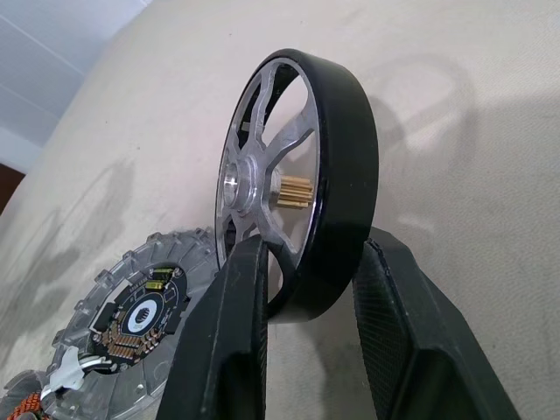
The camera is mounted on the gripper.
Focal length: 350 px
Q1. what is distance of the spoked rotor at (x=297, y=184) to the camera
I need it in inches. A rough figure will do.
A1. Looks like 4 inches.

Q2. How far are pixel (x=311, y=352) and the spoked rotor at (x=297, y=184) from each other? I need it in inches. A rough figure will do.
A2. About 2 inches.

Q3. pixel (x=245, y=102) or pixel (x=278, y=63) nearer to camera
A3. Should be pixel (x=278, y=63).

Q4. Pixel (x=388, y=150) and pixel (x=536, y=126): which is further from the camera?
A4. The more distant is pixel (x=388, y=150).

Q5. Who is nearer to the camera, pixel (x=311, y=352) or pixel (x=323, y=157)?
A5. Pixel (x=323, y=157) is closest.

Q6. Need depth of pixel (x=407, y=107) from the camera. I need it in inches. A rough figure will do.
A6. 5 inches from the camera.

